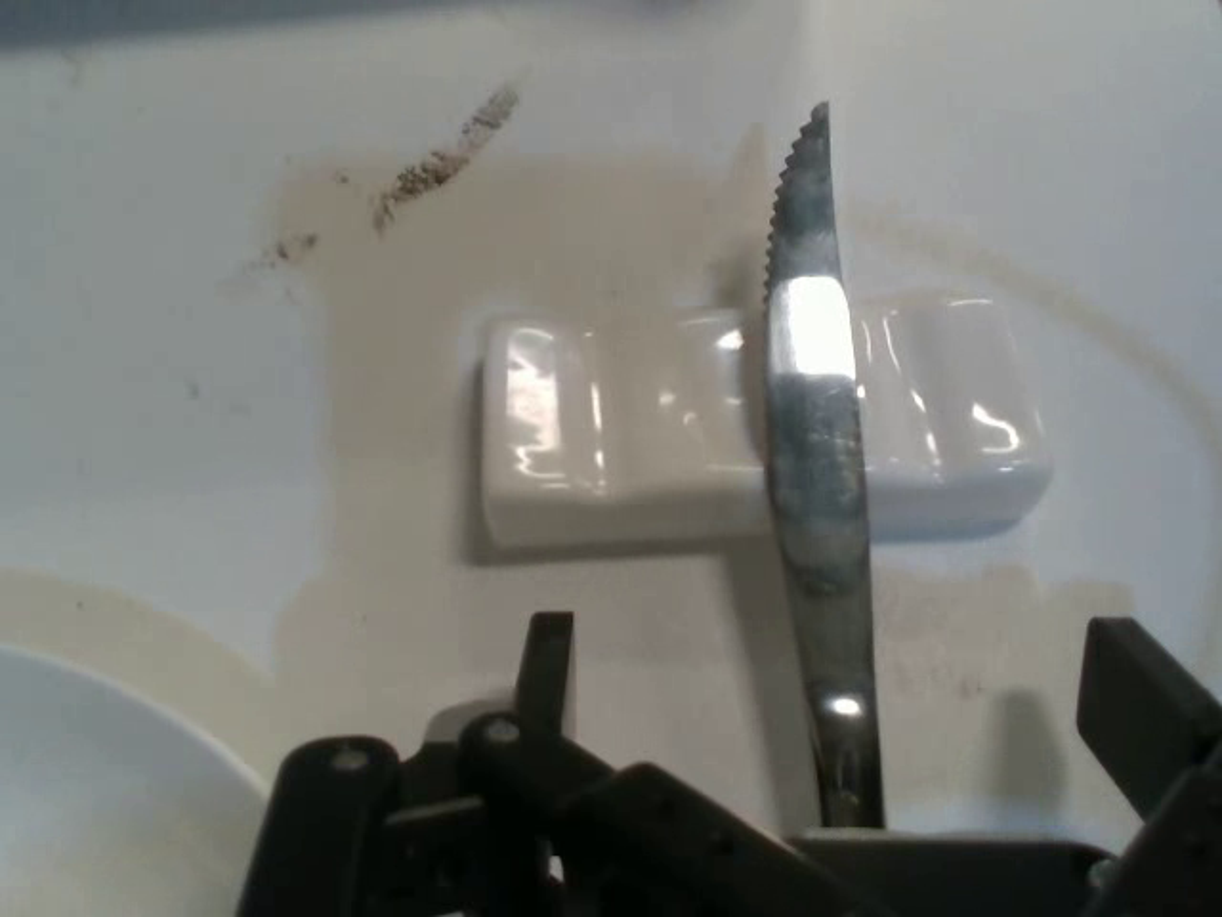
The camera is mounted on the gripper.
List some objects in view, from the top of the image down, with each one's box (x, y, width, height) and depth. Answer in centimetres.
1. silver table knife: [766, 103, 118, 724]; 20.4 cm
2. white bowl: [0, 648, 263, 269]; 18.8 cm

